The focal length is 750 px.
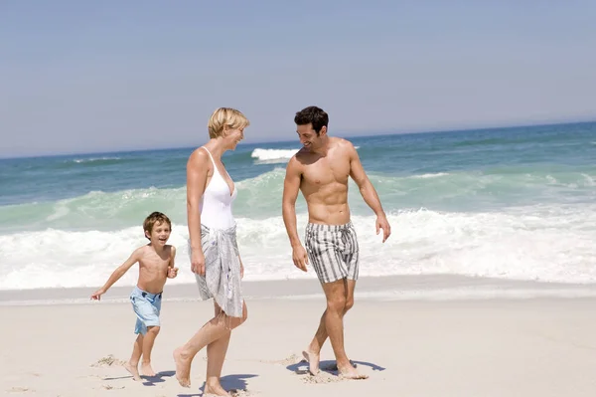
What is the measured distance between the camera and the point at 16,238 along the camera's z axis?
1412 centimetres

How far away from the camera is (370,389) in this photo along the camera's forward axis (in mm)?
4656

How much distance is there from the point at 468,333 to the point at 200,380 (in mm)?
2186

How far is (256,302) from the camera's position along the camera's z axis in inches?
316

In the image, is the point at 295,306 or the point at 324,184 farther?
the point at 295,306

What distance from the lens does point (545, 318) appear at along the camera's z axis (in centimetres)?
628

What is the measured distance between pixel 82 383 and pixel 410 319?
292 centimetres

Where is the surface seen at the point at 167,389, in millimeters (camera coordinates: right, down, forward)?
(-835, 1220, 4797)

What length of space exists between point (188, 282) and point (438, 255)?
3496mm

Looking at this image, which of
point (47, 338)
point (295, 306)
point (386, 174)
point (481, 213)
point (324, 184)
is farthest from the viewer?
point (386, 174)

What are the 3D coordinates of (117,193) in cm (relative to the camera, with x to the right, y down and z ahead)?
(-492, -14, 2047)

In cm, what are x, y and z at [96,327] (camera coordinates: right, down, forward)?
(-184, 118, 687)

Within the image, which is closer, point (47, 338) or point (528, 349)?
point (528, 349)

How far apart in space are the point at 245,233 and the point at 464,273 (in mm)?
4908

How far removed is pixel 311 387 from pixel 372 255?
6442mm

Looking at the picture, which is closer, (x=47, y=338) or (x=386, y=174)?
(x=47, y=338)

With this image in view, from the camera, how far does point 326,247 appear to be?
4848mm

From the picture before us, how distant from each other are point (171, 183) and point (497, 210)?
16.6 meters

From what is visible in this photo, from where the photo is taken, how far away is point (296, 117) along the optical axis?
15.9 feet

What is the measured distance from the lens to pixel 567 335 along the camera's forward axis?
5699 mm

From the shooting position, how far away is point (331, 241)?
486 centimetres

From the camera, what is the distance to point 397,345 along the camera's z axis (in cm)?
573

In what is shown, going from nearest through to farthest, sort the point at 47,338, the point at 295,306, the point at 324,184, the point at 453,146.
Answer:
the point at 324,184 → the point at 47,338 → the point at 295,306 → the point at 453,146
